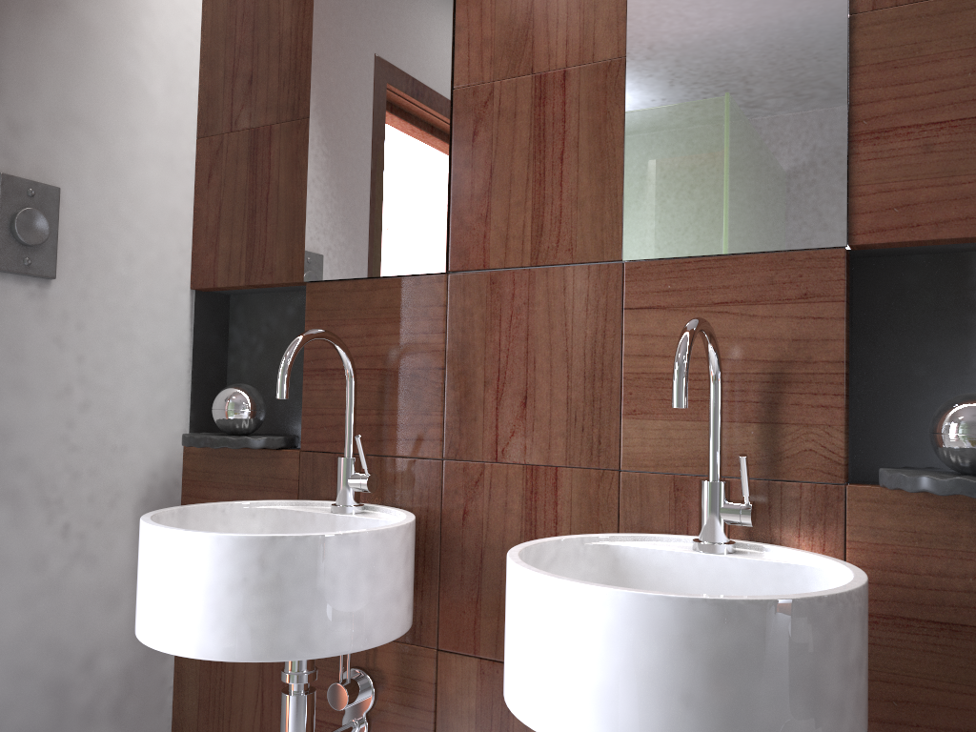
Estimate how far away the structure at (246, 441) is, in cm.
166.3
